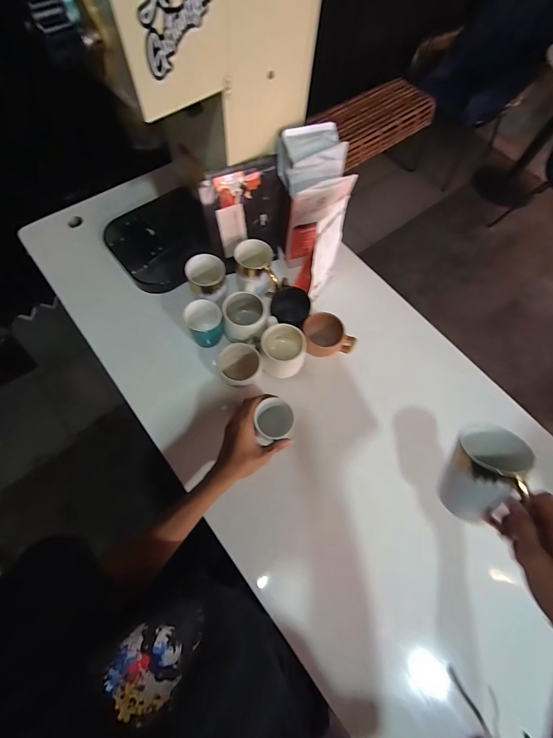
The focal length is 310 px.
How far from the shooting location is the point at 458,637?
1.489 ft

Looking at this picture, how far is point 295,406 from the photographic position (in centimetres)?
55.5

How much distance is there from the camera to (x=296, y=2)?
40.4cm

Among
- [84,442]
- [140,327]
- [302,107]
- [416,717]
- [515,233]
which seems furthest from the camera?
[515,233]

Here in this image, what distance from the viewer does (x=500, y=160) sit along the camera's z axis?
1.867m

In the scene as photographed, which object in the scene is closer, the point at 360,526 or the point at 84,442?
the point at 360,526

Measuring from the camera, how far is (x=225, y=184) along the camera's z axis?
0.530 metres

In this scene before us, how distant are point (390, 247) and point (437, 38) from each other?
106.0 cm

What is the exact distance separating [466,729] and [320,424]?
1.454ft

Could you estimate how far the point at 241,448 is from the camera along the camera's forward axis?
0.443 meters

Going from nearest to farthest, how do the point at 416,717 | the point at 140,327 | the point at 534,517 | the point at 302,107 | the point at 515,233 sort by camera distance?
the point at 534,517, the point at 416,717, the point at 302,107, the point at 140,327, the point at 515,233

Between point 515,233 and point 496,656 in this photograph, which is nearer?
point 496,656

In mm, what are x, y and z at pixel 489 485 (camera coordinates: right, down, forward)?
(222, 122, 322)

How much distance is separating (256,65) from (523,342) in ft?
5.576

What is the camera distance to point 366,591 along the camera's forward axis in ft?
1.535

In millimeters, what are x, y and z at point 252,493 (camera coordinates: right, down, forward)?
(-40, 209, 507)

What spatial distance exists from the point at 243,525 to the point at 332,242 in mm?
520

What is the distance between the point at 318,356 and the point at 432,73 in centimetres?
214.7

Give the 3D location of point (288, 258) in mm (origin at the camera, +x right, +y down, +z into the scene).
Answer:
(26, -237, 665)

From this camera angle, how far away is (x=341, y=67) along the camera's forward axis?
5.507 ft

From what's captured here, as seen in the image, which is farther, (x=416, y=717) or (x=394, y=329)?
(x=394, y=329)

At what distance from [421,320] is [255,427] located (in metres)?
0.425

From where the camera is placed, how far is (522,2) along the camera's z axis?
1589 millimetres
